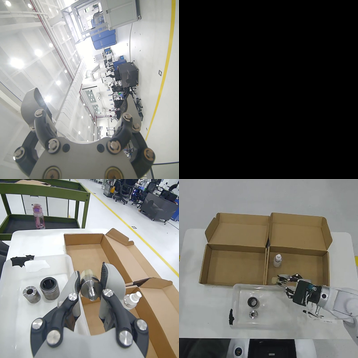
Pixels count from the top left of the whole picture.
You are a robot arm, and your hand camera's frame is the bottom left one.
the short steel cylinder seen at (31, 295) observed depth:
28 centimeters
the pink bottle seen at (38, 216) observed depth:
75 centimeters
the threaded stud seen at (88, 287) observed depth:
11 centimeters
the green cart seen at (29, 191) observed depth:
52 centimeters
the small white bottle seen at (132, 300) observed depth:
25 centimeters
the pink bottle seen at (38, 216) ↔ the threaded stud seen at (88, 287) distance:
91 centimeters
